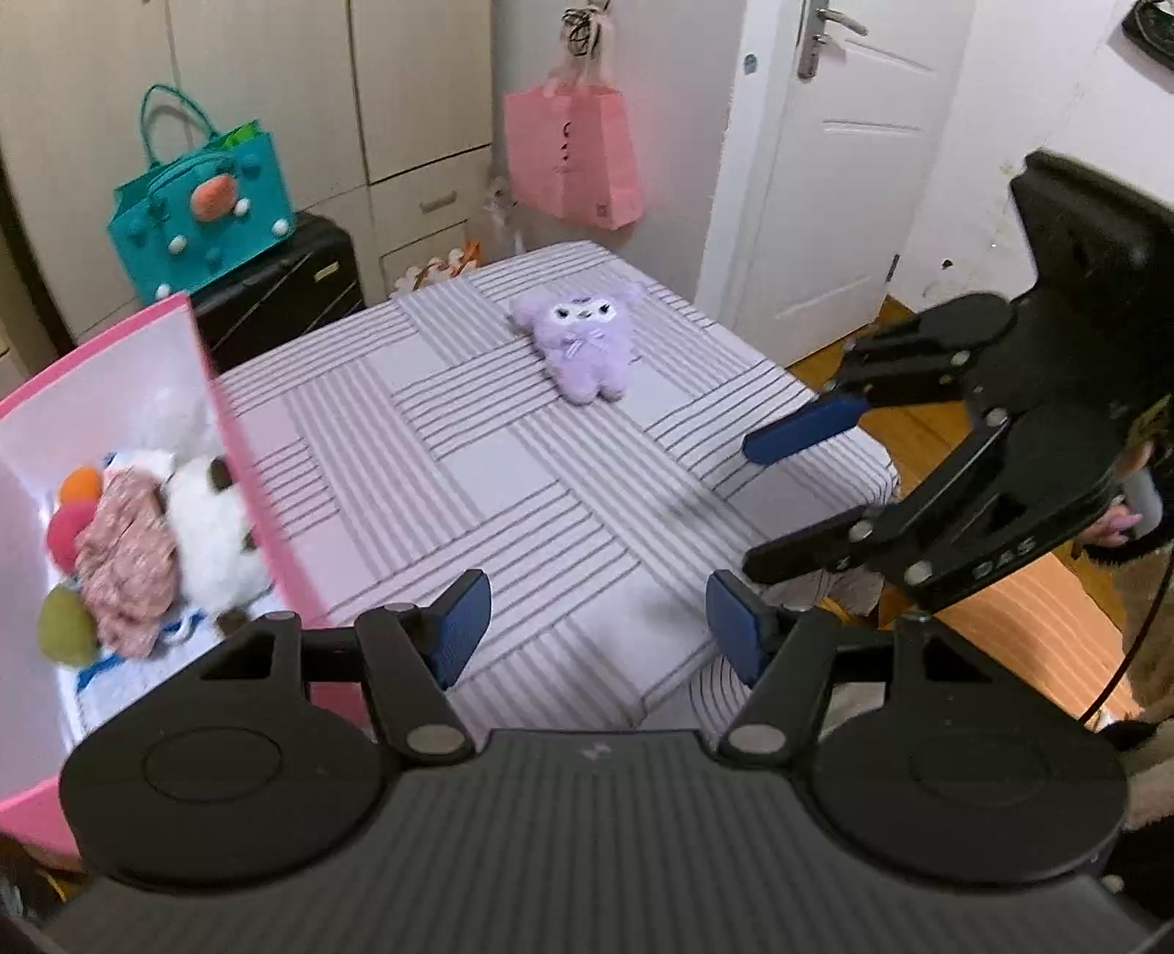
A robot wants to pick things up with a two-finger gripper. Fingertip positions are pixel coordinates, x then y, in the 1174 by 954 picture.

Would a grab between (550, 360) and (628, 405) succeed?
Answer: No

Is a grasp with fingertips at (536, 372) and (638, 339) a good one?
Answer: Yes

